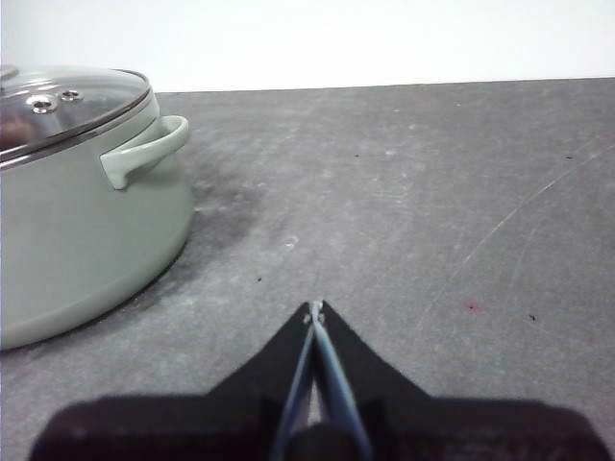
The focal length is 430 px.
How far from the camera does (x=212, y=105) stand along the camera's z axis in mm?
757

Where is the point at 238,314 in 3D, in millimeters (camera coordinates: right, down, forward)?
(-55, 62, 313)

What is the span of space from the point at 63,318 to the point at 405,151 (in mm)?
385

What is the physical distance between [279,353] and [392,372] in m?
0.024

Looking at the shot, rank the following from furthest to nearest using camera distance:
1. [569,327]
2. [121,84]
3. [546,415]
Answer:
[121,84]
[569,327]
[546,415]

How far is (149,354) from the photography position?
0.290 metres

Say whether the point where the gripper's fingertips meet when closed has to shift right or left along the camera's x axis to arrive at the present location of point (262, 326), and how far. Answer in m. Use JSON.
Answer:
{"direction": "left", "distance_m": 0.036}

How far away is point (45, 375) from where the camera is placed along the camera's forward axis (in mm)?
284

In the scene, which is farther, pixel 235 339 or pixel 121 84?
pixel 121 84

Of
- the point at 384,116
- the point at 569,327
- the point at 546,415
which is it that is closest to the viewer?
the point at 546,415

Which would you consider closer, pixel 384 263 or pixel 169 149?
pixel 169 149

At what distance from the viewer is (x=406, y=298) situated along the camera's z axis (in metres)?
0.308

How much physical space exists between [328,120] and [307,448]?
58.2 cm

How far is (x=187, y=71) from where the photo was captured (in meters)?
0.824

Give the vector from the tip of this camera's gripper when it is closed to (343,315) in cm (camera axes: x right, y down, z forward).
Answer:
(2.0, 3.4, 16.6)

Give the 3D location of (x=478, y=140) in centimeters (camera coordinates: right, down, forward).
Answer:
(19.2, -10.4, 51.3)

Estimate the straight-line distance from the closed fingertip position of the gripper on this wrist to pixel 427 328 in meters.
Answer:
0.169

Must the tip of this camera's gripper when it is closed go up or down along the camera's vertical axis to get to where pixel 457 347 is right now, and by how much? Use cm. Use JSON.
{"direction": "down", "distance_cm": 4.7}

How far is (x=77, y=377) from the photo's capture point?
279mm

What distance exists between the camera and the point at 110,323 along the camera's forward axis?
1.049 feet

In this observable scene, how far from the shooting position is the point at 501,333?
0.272m

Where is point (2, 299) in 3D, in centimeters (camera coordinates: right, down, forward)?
(-18.7, 4.2, 26.0)

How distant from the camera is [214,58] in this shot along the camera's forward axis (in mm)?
795

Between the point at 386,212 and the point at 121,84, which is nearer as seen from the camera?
the point at 121,84

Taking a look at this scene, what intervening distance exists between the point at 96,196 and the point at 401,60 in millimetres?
582

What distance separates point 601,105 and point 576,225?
0.301 m

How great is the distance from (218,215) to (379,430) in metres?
0.393
